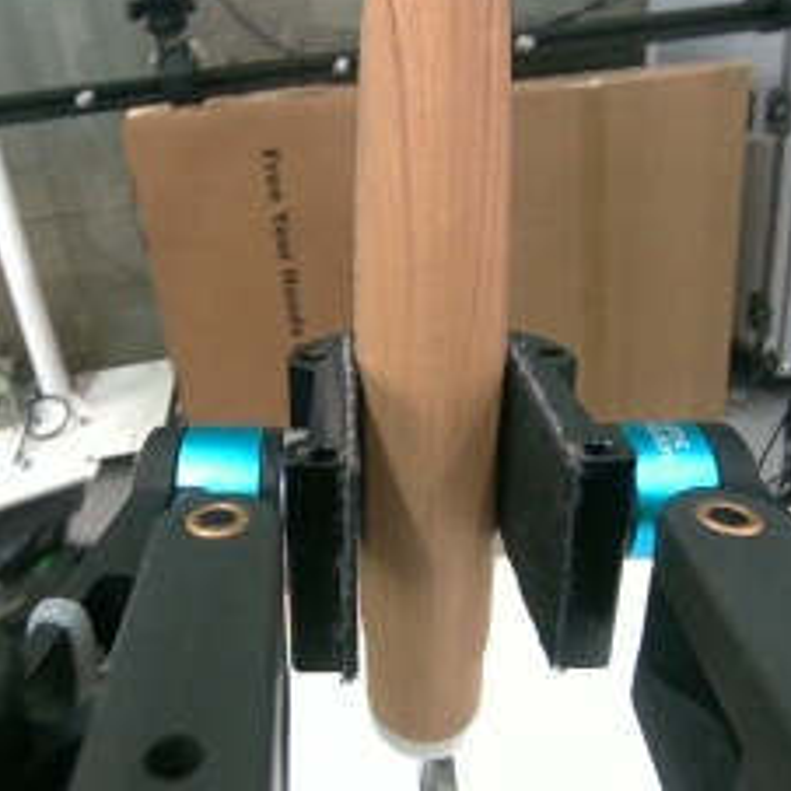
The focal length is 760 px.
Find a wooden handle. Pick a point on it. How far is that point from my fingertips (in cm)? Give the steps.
Where the fingertips would meet: at (405, 414), depth ≈ 11.2 cm
Wooden handle: at (404, 589), depth ≈ 10.3 cm
Ahead = object depth - fingertip depth = 10.3 - 11.2 = -0.9 cm
Right of the fingertips ≈ -0.1 cm
Down from the fingertips ≈ 2.3 cm
Total distance = sqrt(ahead^2 + right^2 + down^2) = sqrt((-0.9)^2 + (-0.1)^2 + 2.3^2) = 2.5 cm
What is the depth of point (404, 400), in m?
0.093
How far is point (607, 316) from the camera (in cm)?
185.4
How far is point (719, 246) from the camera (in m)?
1.828
